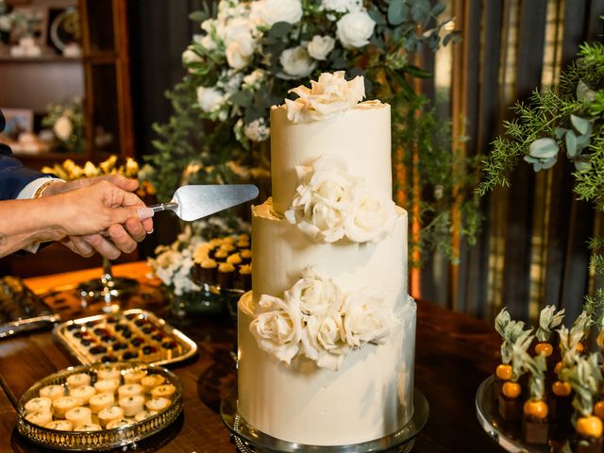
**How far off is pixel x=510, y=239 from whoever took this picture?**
2.08 m

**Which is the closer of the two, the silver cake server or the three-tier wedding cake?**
the three-tier wedding cake

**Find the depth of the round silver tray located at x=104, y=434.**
1.43 m

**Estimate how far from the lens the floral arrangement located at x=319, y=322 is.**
1.27 m

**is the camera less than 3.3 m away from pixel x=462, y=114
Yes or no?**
yes

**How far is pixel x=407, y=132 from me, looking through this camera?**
2.04 m

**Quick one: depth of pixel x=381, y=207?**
1.27 m

